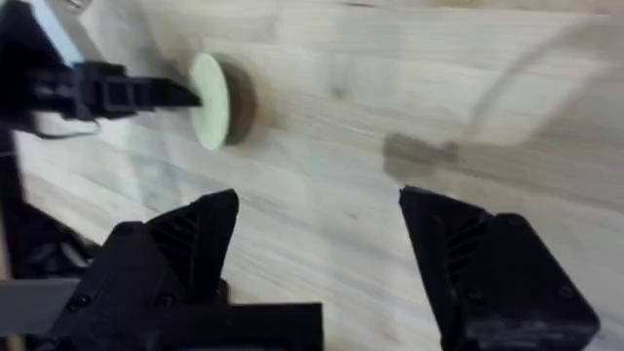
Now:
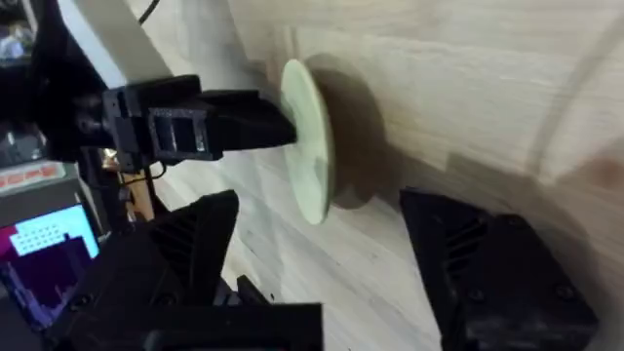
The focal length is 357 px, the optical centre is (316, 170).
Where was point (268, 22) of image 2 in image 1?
[180, 35]
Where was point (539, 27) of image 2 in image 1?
[312, 39]
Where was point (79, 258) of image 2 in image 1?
out of view
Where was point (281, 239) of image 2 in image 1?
[184, 186]
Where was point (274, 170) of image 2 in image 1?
[181, 133]
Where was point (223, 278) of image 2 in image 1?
hidden
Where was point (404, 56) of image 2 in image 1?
[262, 52]
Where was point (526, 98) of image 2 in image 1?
[311, 67]
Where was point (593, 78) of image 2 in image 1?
[329, 57]
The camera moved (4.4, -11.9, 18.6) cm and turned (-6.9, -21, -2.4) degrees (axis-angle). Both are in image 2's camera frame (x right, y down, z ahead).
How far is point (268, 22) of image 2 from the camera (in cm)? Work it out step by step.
Match in image 1: (180, 35)
Lens distortion: small
Without the rotation = (180, 35) rotated by (6.9, 21, 2.4) degrees = (320, -9)
Disparity in x = 320 − 268 = 52 px
Pixels from centre = 320 − 316 = 4 px
Depth = (focal length × move right − pixels from centre × move ahead) / disparity = (357 × 4.4 − 4 × 18.6) / 52 = (1570.8 − 74.4) / 52 = 1496.4 / 52 = 28.8 cm
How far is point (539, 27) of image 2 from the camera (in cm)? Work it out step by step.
Match in image 1: (312, 39)
Lens distortion: small
Without the rotation = (312, 39) rotated by (6.9, 21, 2.4) degrees = (460, -22)
Disparity in x = 460 − 539 = -79 px
Pixels from centre = 460 − 316 = 144 px
Depth = (focal length × move right − pixels from centre × move ahead) / disparity = (357 × 4.4 − 144 × 18.6) / (-79) = (1570.8 − 2678.4) / (-79) = -1107.6 / (-79) = 14.0 cm
